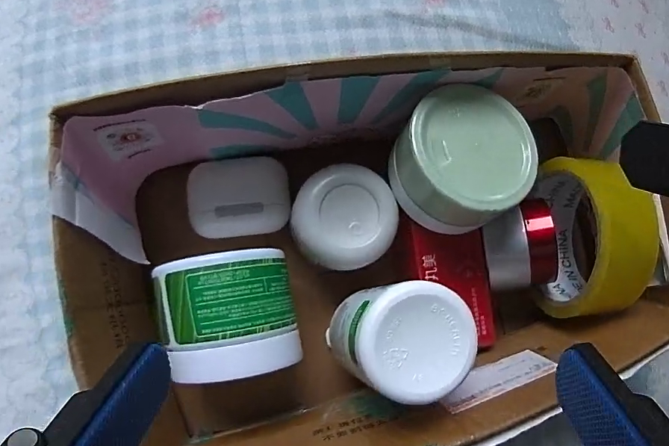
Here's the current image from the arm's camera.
As a diptych made by cutting this image in two, which panel omits the pale green lid, right or left?

Left.

If the robot kept only the right half of the image, would the pale green lid still be visible?

Yes.

